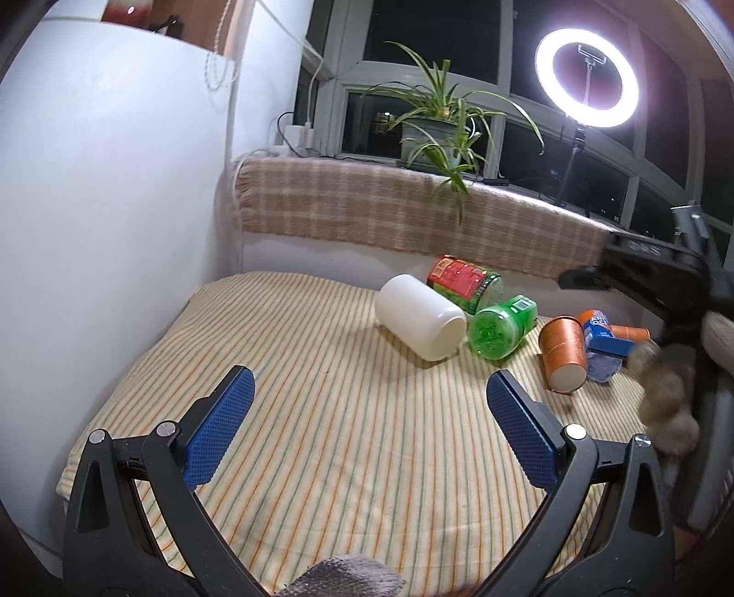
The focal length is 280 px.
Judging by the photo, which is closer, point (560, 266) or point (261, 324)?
point (261, 324)

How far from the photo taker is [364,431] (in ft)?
0.73

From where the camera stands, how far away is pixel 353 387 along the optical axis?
0.27 m

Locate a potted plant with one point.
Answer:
(436, 137)

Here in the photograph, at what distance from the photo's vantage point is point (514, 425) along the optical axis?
80mm

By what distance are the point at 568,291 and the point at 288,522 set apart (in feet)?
1.93

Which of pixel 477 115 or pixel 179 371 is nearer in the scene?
pixel 179 371

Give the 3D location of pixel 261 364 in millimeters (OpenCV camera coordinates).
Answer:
(-112, 77, 274)

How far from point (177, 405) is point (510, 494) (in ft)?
0.98

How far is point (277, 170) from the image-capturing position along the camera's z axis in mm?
432

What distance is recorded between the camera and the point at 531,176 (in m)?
1.06

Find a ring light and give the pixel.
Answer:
[586, 77]

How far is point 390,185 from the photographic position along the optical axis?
427mm

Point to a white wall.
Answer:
(114,206)

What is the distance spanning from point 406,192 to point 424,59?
0.95m

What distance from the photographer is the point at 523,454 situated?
7.1 cm

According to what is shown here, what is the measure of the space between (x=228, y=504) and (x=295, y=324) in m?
0.23

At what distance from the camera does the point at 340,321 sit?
366 mm

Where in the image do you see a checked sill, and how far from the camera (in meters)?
(413, 215), 0.444 meters

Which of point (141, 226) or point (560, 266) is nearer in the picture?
point (141, 226)

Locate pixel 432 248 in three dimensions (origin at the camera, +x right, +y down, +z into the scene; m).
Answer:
(0.109, -0.071, 0.466)
